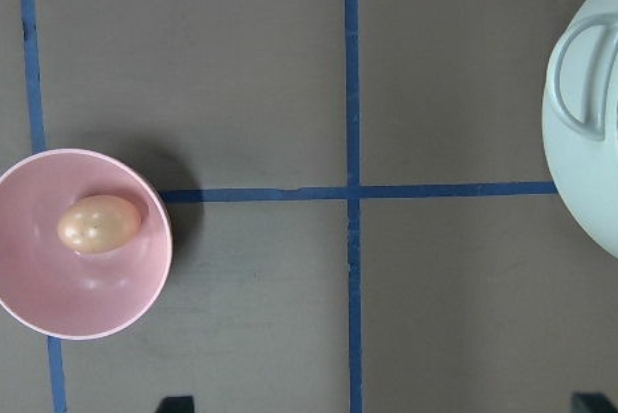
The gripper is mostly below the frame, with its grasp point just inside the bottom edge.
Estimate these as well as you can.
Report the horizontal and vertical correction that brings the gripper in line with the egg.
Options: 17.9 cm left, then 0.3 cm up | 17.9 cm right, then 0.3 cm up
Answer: 17.9 cm left, then 0.3 cm up
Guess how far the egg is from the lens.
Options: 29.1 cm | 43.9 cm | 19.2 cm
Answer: 43.9 cm
